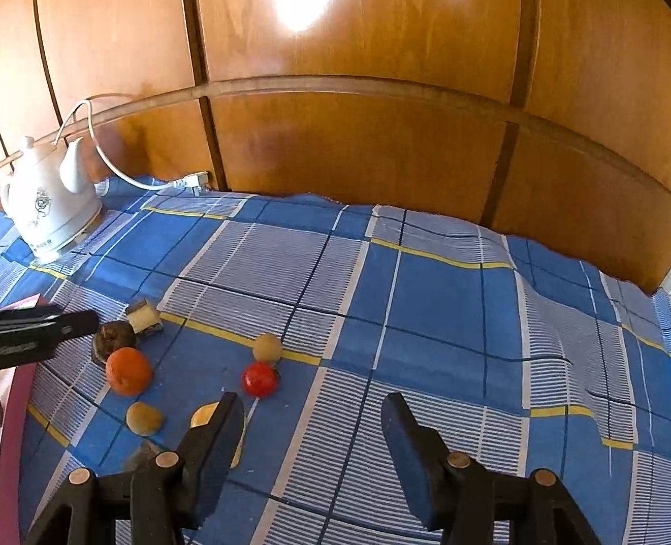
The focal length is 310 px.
**Question:** What's the range from the camera to pixel (358, 392), in cm? Tell me briefly.
**Answer:** I'd estimate 21.7 centimetres.

**Question:** Depth estimate for pixel (301, 477), please. (Unit: cm) Tell me briefly.
**Answer:** 17.0 centimetres, roughly.

**Question:** Checking: how far is pixel (403, 263) from pixel (301, 477), in cm? Tell me briefly.
**Answer:** approx 22.4 centimetres

**Question:** Depth estimate for pixel (342, 297), please. (Unit: cm) Tell me briefly.
**Answer:** Somewhere near 28.3 centimetres.

**Question:** depth of pixel (403, 263) relative to pixel (448, 320), how much more
(Unit: cm) Tell me briefly.
**Answer:** by 5.1 centimetres

